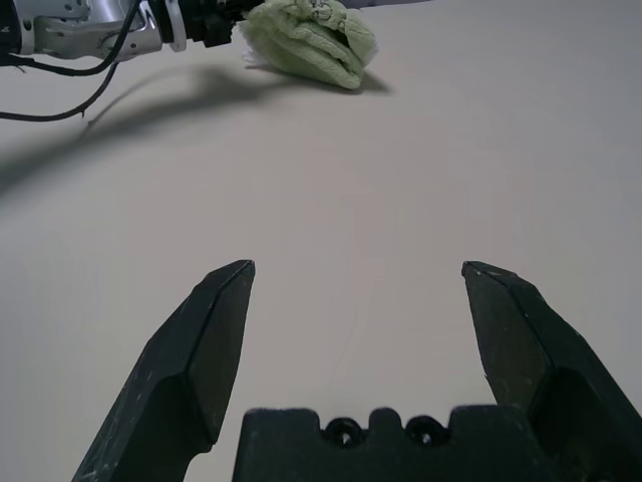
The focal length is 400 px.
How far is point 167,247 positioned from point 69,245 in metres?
0.072

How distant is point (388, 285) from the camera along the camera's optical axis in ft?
0.881

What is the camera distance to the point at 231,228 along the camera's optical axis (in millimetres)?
303

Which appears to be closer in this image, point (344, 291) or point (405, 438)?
point (405, 438)

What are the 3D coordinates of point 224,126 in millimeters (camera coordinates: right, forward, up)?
(-98, 416, 125)

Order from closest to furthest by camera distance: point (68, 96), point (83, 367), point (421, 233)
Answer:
point (83, 367) < point (421, 233) < point (68, 96)

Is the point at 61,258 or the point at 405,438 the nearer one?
the point at 405,438

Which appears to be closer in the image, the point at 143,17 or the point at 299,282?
the point at 299,282

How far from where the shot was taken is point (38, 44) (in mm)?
337

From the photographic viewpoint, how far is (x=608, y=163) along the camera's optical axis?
0.390 m

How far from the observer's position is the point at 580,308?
260 millimetres

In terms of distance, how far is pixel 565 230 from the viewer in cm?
31.6

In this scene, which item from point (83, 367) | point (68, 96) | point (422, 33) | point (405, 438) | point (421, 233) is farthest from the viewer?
point (422, 33)

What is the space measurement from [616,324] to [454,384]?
4.84 inches

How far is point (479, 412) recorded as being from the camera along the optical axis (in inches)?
2.56

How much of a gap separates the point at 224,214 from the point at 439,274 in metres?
0.171

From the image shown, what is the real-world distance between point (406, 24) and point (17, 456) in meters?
0.779

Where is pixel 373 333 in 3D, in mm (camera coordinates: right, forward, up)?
(35, 241, -55)

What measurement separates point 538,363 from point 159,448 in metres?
0.077

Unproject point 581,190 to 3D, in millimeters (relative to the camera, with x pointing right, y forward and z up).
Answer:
(241, 356, 49)

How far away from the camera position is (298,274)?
0.270 metres

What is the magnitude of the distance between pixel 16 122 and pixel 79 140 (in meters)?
0.086

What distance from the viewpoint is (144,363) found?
0.259ft
